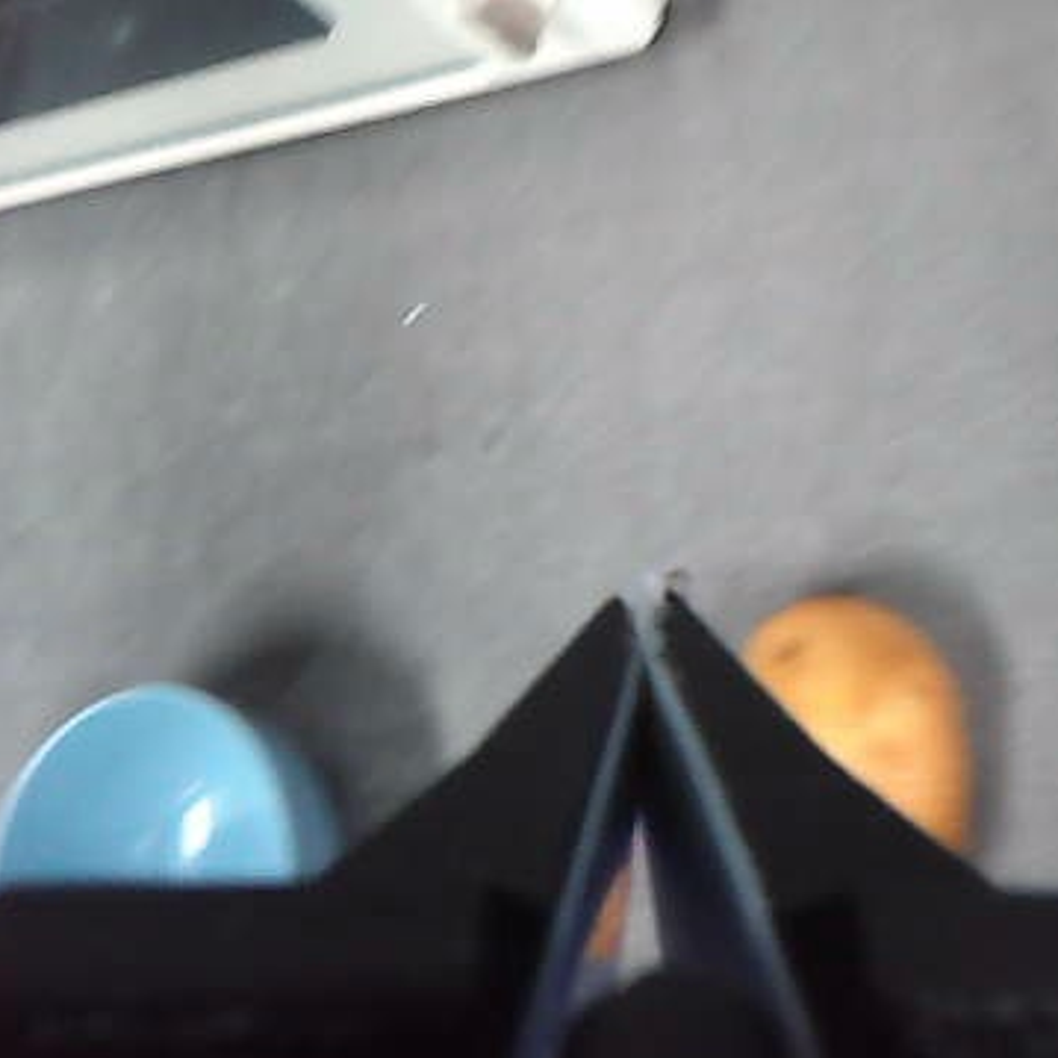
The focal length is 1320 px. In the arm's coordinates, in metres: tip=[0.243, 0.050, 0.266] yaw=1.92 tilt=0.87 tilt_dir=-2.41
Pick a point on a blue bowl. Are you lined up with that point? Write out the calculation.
Blue bowl: pixel (154, 788)
Where the gripper would land if lowered straight down: (1036, 842)
Offset right in the image ≈ -0.285 m
Offset up in the image ≈ 0.022 m
Image right, in the arm's axes = (cos(yaw), sin(yaw)) = (cos(1.92), sin(1.92)) = (-0.342, 0.940)
Image up, in the arm's axes = (-sin(yaw), cos(yaw)) = (-0.940, -0.342)
Move = offset right · image right + offset up · image up = -0.285 · (-0.342, 0.940) + 0.022 · (-0.940, -0.342) = (0.077, -0.275) m
Target = tip + move = (0.243, 0.050) + (0.077, -0.275) = (0.320, -0.225) m
Length of the move = √(0.077² + (-0.275)²) = 0.286 m
Lined up (within 0.02 m)? 0.286 ≥ 0.02, so no
